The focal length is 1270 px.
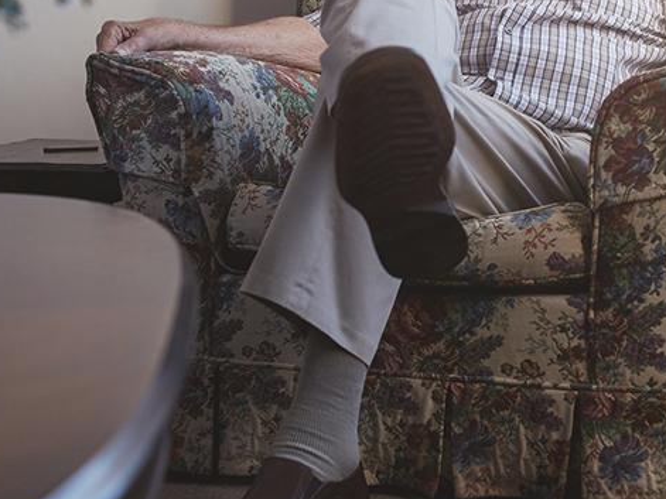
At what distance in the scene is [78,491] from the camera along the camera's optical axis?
0.51 meters

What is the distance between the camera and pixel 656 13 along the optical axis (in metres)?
2.17

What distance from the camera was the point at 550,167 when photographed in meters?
1.90

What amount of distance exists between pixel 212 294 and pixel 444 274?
0.43m

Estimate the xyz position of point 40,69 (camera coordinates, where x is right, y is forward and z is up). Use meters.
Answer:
(-0.66, 2.95, 0.41)

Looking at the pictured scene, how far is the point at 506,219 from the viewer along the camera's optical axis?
1.80 m

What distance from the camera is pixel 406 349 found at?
1899mm

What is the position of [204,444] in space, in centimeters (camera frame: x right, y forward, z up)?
(-19, 204, -30)

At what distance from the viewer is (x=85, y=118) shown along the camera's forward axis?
9.83 ft

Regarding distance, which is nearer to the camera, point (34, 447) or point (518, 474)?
point (34, 447)

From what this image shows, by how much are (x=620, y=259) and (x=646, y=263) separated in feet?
0.12

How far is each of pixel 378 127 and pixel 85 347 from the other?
0.84 metres

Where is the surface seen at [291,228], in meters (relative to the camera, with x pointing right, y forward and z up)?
(-0.05, 1.72, 0.03)

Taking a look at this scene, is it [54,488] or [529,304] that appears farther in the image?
[529,304]

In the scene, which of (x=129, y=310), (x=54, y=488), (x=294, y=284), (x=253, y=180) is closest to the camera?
(x=54, y=488)

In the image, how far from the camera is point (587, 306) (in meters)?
1.80

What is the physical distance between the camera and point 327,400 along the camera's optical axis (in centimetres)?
172

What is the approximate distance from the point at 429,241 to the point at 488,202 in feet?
1.23

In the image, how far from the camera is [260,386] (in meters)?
2.02

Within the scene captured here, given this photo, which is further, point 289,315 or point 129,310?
point 289,315

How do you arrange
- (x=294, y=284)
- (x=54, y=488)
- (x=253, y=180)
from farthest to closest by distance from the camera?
1. (x=253, y=180)
2. (x=294, y=284)
3. (x=54, y=488)

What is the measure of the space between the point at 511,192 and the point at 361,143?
0.47m

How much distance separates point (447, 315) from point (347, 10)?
1.55 feet
